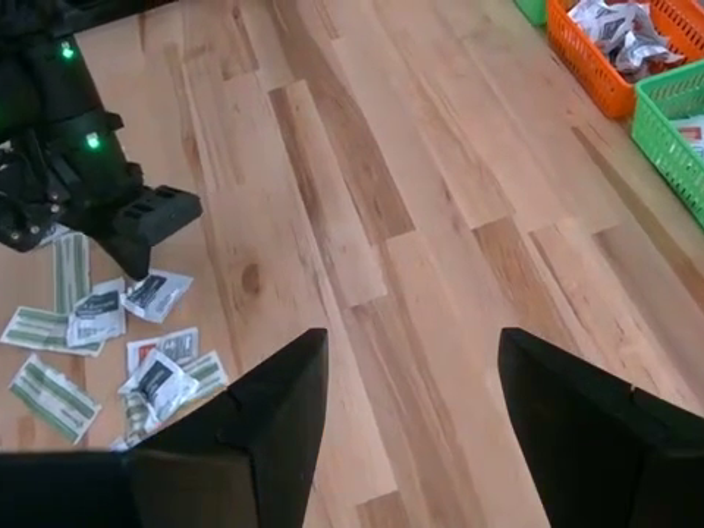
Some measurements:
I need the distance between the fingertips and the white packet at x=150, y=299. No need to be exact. ~0.37 m
